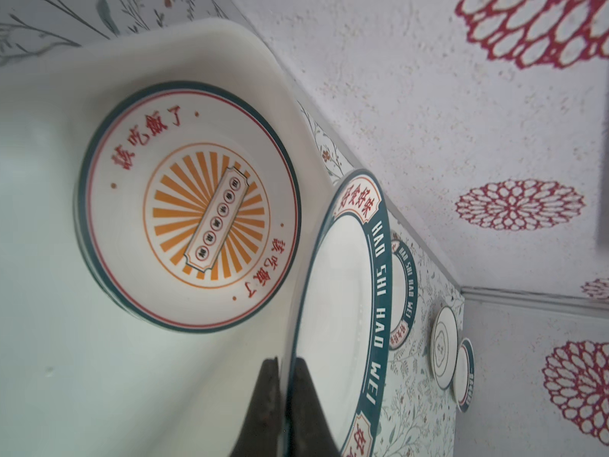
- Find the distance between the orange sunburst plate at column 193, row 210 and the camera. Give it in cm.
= 19.5
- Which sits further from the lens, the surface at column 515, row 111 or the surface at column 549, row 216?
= surface at column 549, row 216
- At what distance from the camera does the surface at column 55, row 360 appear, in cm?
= 15.1
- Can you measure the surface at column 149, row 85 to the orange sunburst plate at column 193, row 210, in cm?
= 8.4
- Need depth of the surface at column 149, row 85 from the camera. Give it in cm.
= 16.1
